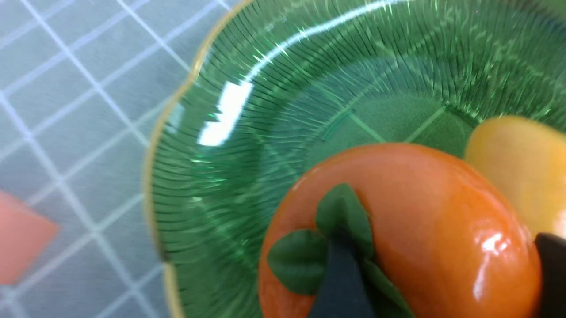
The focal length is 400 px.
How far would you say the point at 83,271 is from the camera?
212mm

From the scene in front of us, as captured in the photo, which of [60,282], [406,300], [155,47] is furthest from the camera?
[155,47]

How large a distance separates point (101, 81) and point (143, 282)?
13.8 centimetres

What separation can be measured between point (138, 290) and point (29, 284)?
0.196 ft

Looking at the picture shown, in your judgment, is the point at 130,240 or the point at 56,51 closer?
the point at 130,240

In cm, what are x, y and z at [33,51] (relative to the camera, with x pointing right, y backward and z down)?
(-17.6, -28.0, -7.9)

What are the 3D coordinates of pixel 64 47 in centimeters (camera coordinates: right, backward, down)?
(-15.4, -28.0, -8.2)

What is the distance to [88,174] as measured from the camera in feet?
0.772

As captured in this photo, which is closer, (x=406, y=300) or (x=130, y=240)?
(x=406, y=300)

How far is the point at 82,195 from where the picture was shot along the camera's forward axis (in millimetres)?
229

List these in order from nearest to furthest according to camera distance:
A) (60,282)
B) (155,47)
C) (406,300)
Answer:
(406,300) < (60,282) < (155,47)

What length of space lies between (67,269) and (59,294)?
1.3 cm

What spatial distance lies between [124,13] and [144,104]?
8.2 cm

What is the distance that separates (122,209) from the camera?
224mm

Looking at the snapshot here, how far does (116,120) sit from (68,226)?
70 millimetres

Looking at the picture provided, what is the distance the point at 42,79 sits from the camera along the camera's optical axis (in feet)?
0.881

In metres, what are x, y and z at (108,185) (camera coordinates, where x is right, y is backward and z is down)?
(-0.103, -0.231, 0.012)

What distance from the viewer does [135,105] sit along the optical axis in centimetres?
25.5

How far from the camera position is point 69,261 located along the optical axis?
0.214 meters

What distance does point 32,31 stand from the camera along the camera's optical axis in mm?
288

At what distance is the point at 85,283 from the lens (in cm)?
20.9

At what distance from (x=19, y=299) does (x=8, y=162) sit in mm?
84

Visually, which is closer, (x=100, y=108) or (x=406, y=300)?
(x=406, y=300)
